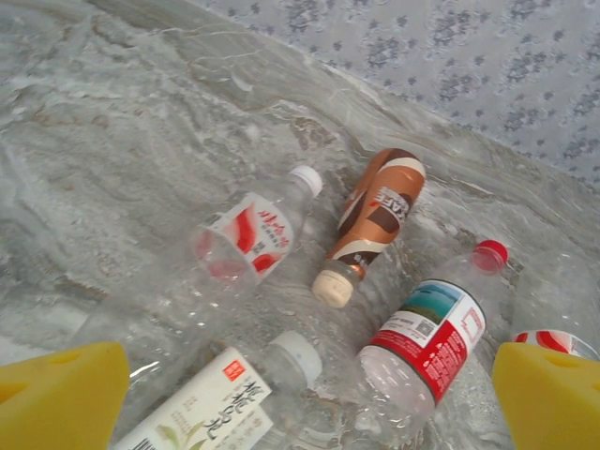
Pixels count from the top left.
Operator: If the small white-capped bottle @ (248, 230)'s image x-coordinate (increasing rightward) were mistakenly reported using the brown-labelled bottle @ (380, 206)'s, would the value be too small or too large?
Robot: Too large.
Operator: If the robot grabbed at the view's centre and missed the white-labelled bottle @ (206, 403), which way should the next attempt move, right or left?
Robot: Left.
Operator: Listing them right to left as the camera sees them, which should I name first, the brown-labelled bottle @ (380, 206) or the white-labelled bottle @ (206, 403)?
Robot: The brown-labelled bottle.
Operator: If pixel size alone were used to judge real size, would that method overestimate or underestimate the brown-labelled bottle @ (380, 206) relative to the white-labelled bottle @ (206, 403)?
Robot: Underestimate.
